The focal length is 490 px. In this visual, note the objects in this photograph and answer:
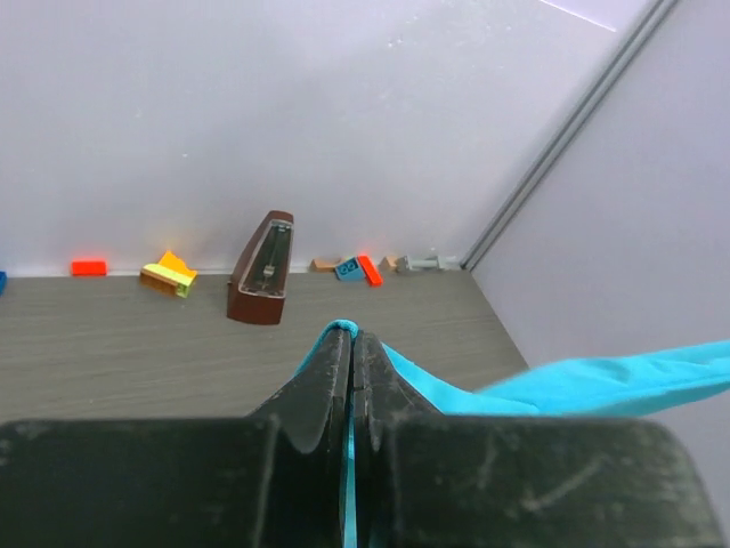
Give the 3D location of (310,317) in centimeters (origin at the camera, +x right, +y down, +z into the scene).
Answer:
(-10.1, 8.2, 91.5)

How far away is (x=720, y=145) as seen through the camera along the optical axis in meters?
0.770

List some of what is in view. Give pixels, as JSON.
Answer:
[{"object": "fabric", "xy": [605, 383]}]

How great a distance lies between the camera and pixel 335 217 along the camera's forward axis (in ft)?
3.095

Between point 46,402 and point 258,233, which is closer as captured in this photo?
point 46,402

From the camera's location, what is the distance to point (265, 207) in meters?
0.856

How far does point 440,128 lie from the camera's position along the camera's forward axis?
86.9cm

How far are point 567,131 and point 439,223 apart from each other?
310 mm

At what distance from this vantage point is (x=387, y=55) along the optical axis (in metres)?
0.722

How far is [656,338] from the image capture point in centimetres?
85.3

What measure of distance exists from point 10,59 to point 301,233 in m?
0.510

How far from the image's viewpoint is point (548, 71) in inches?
33.94

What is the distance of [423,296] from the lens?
108.0 centimetres

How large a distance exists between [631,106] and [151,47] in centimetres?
79.9

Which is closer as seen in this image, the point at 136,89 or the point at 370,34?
the point at 136,89

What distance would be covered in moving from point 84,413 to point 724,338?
94.5cm

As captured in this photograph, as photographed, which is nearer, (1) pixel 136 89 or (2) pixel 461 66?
(1) pixel 136 89

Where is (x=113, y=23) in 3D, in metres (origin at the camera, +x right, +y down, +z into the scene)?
(-0.290, -0.289, 0.560)
